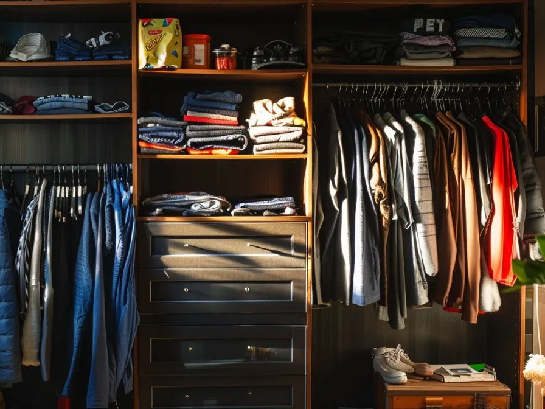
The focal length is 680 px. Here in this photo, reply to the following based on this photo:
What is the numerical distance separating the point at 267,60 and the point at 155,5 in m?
0.55

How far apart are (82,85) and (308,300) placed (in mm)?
1502

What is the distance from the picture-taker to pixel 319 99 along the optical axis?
11.1ft

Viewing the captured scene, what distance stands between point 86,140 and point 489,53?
1915mm

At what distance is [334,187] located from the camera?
118 inches

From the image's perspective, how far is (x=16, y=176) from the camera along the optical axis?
10.4 feet

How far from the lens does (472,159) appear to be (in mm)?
3058

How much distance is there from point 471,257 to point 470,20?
105 centimetres

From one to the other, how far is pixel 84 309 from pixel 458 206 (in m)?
1.69

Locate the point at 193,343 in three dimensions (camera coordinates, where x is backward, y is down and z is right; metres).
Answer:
(-2.97, 0.62, -0.35)

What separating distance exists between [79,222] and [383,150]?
137cm

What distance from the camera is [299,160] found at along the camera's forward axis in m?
3.29

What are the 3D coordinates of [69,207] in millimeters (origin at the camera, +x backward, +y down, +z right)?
(-2877, 12, -883)

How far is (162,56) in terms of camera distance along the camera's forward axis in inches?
114

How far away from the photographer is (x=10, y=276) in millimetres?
2738

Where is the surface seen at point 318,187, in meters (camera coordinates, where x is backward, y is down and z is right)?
(-3.04, -0.08, 0.20)

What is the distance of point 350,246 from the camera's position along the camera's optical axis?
2994 millimetres

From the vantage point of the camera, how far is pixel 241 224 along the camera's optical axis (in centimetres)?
296
